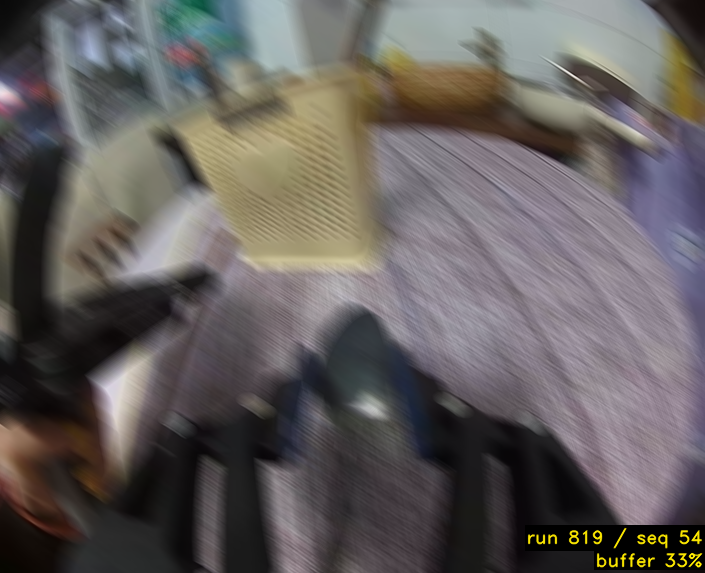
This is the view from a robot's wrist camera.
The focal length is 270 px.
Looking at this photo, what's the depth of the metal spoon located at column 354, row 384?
roughly 108mm
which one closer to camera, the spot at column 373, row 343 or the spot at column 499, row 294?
the spot at column 373, row 343
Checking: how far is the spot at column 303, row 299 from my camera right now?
roughly 212mm
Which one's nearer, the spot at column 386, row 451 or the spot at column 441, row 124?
the spot at column 386, row 451
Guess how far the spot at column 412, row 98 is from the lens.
roughly 608mm
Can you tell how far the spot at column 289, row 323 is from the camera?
roughly 198mm
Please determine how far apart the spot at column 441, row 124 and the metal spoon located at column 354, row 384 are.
roughly 681mm
